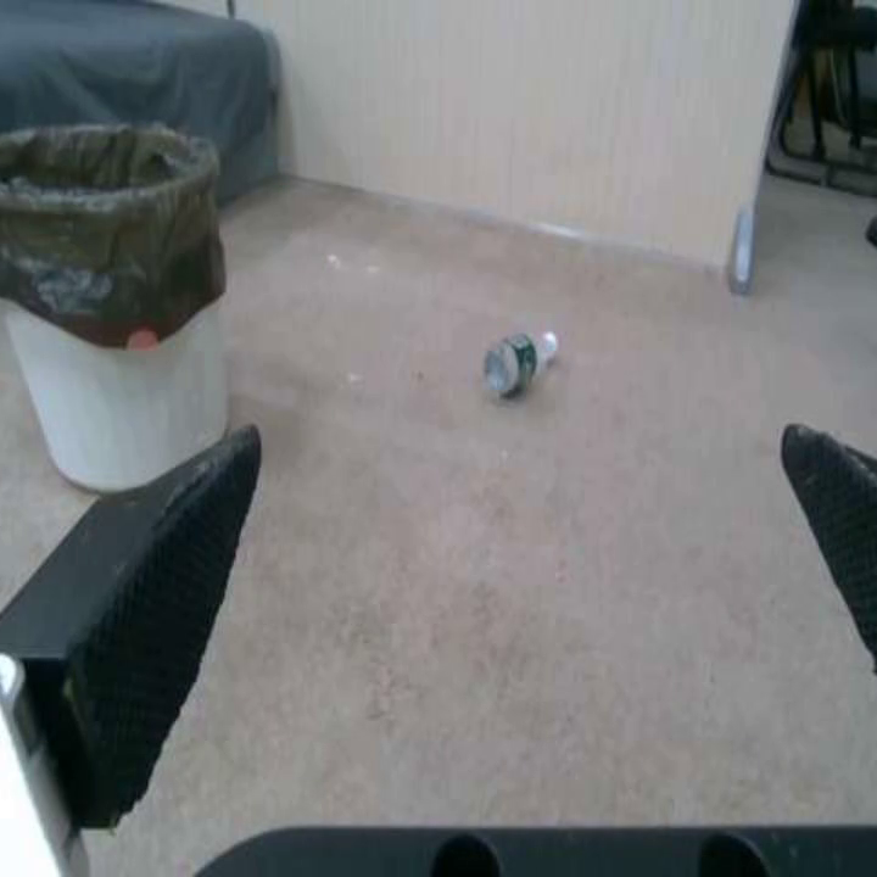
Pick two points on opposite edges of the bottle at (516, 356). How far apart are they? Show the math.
Physical span ~ 7.3 cm
Endpoints: (502, 341), (535, 375)
Span in the image = sqrt((535 - 502)**2 + (375 - 341)**2) = 47 px
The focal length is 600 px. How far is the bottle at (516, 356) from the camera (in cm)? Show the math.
Distance = focal length * physical span / span in the image = 600 * 7.3 / 47 = 93.2 cm
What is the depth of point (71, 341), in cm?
59.3
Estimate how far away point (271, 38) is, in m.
1.553
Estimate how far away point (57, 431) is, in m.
0.655
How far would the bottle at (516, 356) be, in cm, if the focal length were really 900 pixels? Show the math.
Distance = focal length * physical span / span in the image = 900 * 7.3 / 47 = 139.8 cm
